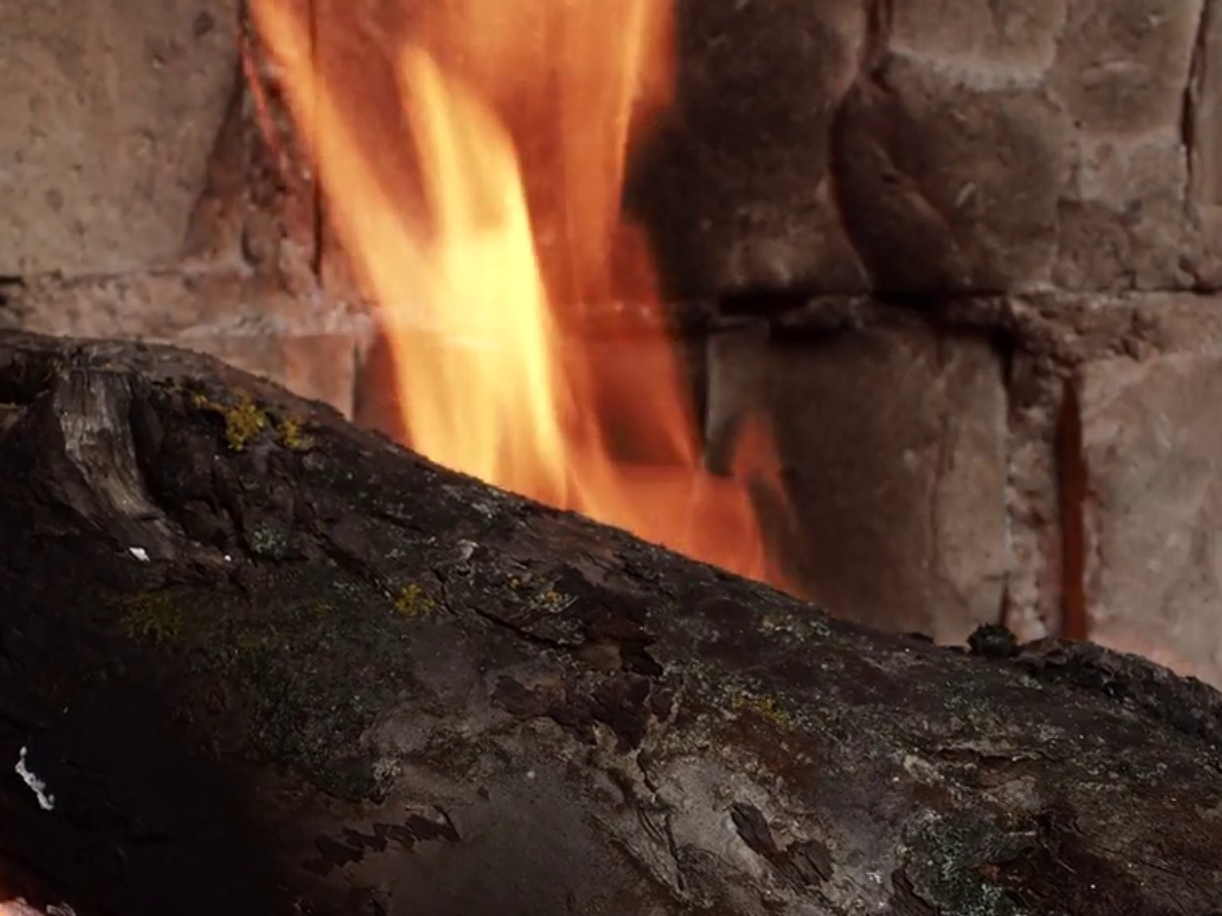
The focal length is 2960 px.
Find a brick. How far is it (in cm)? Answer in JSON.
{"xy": [883, 465], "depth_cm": 53.7}
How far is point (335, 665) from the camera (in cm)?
38.2
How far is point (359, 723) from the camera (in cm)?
37.7
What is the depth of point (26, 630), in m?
0.40
